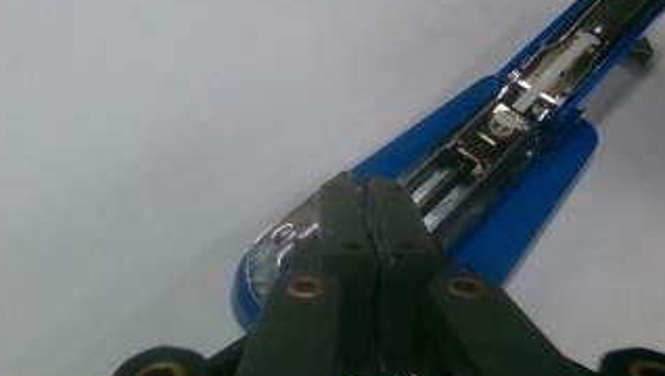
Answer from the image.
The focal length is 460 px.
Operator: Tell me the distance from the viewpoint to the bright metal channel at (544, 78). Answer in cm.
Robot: 14.6 cm
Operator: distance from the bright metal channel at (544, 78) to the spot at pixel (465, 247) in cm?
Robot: 6.6 cm
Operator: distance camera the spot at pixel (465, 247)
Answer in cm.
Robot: 12.0 cm
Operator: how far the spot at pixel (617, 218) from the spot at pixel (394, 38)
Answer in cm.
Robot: 11.7 cm
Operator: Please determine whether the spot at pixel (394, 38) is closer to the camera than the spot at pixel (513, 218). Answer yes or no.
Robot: no
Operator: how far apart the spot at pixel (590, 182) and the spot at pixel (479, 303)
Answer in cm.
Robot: 12.0 cm
